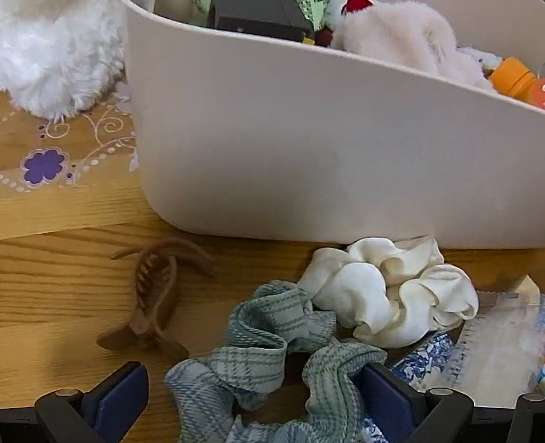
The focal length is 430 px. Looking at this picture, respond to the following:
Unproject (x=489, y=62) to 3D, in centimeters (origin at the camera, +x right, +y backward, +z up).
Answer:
(16.9, -28.5, 12.8)

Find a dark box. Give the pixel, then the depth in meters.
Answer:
(256, 11), 0.169 meters

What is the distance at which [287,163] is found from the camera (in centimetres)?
15.4

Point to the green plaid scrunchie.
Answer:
(267, 397)

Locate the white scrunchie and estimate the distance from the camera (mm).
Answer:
[393, 293], 173 mm

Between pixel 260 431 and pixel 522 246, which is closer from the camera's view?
pixel 260 431

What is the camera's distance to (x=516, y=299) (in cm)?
16.8

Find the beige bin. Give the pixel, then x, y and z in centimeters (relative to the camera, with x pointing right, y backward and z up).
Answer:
[341,144], at (2.4, -14.5, 2.7)

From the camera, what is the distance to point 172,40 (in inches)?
4.32

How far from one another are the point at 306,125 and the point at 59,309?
128mm

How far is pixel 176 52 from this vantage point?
0.113m

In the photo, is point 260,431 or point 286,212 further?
point 286,212

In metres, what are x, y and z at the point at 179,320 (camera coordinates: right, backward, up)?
(-0.039, -0.174, -0.042)

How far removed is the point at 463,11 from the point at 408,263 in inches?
9.61

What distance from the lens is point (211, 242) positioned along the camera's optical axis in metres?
0.200

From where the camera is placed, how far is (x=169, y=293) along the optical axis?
17.6 centimetres

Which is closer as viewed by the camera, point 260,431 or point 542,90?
point 260,431

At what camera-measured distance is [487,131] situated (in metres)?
0.139

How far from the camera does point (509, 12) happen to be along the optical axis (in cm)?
28.0

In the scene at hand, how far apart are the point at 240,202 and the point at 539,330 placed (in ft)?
0.454

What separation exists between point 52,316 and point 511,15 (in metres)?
0.380
